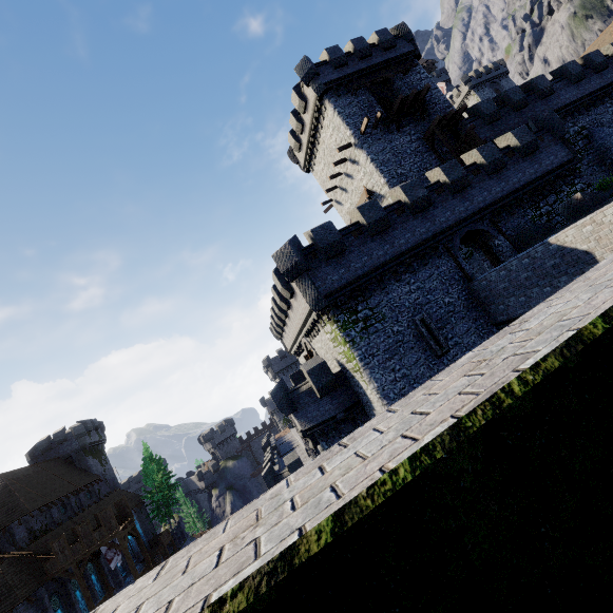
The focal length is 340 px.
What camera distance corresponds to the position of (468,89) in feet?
217

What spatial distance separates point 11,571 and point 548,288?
43.5m

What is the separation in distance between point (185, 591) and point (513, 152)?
26.6 metres

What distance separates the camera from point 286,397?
21898 mm

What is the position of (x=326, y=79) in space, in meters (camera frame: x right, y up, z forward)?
(1.68, 18.49, 27.00)

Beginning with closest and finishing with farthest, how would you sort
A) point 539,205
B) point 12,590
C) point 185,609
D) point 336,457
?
point 185,609
point 336,457
point 539,205
point 12,590

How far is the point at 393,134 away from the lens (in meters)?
26.9

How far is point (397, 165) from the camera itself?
86.0 ft

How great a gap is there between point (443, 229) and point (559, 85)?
20.7 metres

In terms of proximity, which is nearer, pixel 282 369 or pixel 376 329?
pixel 376 329

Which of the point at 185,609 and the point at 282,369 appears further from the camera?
the point at 282,369

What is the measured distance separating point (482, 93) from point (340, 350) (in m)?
73.0

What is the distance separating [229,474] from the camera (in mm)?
68501

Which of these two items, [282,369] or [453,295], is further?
[282,369]

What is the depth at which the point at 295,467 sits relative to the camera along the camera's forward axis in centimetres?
2982

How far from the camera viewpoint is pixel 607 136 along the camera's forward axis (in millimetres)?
25916

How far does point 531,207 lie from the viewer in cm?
2099

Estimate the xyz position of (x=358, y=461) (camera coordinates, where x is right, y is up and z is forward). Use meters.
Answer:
(0.25, -0.72, 1.60)

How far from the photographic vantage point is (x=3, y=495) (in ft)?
121

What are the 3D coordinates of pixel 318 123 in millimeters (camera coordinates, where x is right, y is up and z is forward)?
(1099, 16405, 29875)

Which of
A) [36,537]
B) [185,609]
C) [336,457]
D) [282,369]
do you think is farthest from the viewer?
[282,369]

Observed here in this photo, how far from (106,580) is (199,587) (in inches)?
1671

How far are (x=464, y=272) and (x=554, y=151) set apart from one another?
1132 cm
